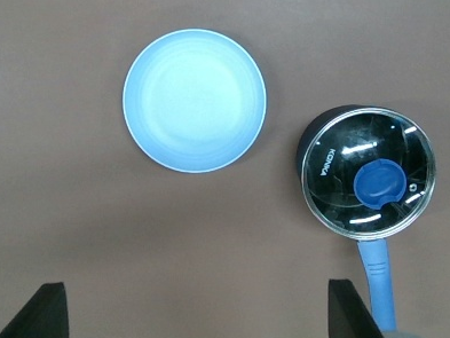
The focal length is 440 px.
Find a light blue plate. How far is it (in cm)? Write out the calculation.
Position in the image: (195, 86)
Opposite edges: (162, 37), (226, 165)
Size in pixels = sqrt((226 - 162)**2 + (165 - 37)**2) = 143 px
Physical size ~ 19.8 cm
Depth = focal length * physical size / size in pixels = 440 * 19.8 / 143 = 60.9 cm
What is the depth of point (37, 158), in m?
0.65
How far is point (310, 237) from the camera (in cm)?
66.0
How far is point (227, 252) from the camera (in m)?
0.67
